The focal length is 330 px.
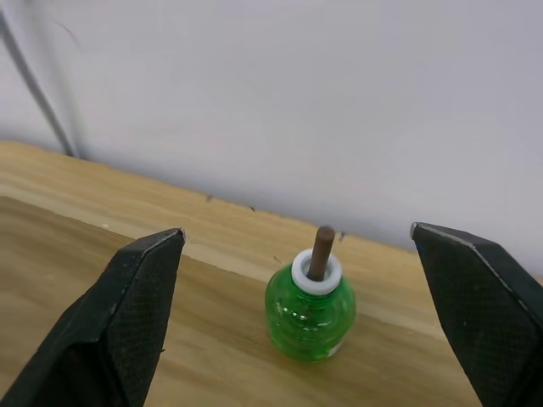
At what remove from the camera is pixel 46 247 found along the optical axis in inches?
7.89

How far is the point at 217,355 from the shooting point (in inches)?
6.13

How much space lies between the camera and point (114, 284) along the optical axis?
0.220 feet

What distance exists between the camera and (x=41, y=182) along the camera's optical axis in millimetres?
238

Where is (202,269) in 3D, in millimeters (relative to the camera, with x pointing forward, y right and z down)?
(188, -39, 38)

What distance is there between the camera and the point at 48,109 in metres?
0.260

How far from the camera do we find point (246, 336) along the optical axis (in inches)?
6.38

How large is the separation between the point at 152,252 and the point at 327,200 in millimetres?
156

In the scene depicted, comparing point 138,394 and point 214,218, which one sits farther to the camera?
point 214,218

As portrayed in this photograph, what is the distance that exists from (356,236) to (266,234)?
5.6 cm

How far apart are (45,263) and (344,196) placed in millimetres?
184

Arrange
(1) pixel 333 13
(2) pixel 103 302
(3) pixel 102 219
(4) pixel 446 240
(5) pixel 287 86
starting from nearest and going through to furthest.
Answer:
(2) pixel 103 302 → (4) pixel 446 240 → (1) pixel 333 13 → (5) pixel 287 86 → (3) pixel 102 219

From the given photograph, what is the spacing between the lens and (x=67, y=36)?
209mm

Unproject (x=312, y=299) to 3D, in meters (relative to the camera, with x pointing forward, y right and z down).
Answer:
(0.123, 0.015, 0.036)

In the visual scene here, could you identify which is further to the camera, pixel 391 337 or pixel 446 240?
pixel 391 337

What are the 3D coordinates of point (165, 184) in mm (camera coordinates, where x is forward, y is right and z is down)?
(238, -76, -12)

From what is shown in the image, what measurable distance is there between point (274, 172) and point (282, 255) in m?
0.058

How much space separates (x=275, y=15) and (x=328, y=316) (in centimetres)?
13.9

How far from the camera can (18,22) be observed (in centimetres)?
21.5

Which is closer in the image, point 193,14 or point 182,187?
point 193,14

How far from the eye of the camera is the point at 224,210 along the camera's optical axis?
219 millimetres

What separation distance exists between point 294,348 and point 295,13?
153mm

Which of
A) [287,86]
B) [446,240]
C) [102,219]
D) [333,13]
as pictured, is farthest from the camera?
[102,219]
